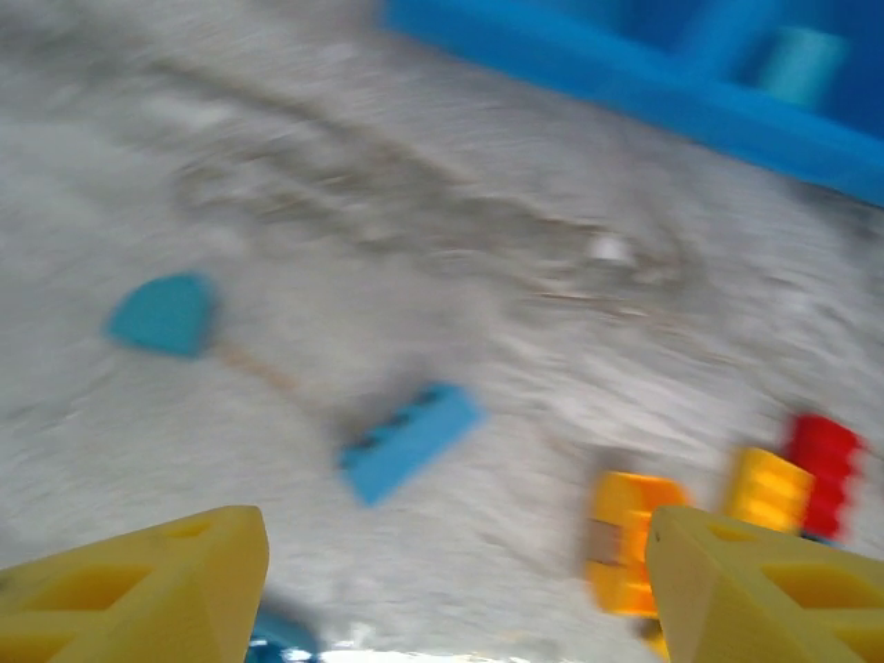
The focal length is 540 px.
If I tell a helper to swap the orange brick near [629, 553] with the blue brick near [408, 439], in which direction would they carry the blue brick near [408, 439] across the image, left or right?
right
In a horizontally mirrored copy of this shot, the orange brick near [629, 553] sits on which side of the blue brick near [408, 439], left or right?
left
